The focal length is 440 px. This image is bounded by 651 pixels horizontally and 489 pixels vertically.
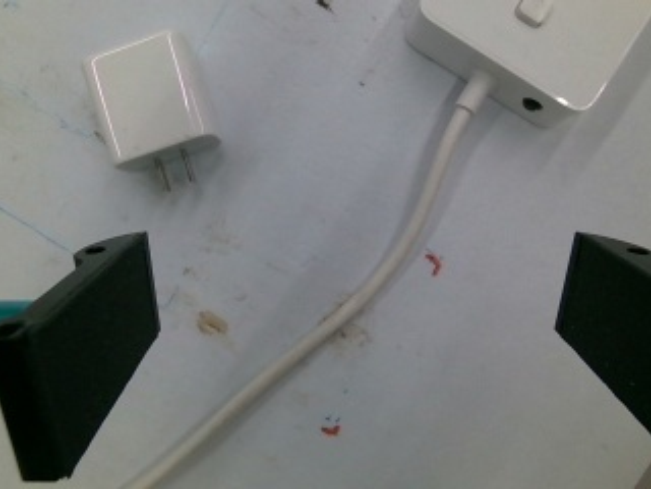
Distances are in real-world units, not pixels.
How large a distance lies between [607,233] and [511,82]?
0.296 feet

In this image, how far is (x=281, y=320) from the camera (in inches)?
8.54

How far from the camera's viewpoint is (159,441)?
219 millimetres

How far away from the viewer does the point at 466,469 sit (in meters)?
0.220

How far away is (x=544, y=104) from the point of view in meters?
0.192

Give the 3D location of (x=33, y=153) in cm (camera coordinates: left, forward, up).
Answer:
(14.4, 21.4, 4.5)

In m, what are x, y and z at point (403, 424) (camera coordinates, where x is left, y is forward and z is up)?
(-0.039, 0.219, -0.089)

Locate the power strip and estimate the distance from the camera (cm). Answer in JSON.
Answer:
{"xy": [538, 47], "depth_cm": 18.4}

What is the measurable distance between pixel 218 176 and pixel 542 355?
18.1 centimetres

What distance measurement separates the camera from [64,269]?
8.52 inches

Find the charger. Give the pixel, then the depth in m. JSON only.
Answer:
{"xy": [149, 96], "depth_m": 0.187}

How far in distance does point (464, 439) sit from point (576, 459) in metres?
0.057

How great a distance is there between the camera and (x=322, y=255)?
0.708 ft

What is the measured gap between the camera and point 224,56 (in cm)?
21.2

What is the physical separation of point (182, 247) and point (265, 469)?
0.118 meters

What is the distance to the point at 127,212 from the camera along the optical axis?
0.215 m
